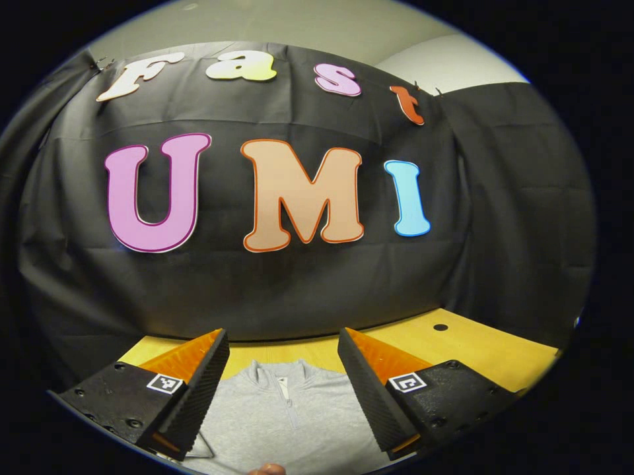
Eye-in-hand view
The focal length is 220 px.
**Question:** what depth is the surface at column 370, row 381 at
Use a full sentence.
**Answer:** The camera sees the surface at column 370, row 381 at a depth of 7.3 centimeters.

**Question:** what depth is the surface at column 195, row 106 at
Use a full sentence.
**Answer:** The camera sees the surface at column 195, row 106 at a depth of 40.2 centimeters.

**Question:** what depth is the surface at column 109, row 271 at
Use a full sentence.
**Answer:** The camera sees the surface at column 109, row 271 at a depth of 35.0 centimeters.

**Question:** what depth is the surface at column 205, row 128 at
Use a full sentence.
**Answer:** The camera sees the surface at column 205, row 128 at a depth of 42.4 centimeters.

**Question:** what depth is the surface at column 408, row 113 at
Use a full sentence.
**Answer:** The camera sees the surface at column 408, row 113 at a depth of 66.5 centimeters.

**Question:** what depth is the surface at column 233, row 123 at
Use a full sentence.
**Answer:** The camera sees the surface at column 233, row 123 at a depth of 44.9 centimeters.

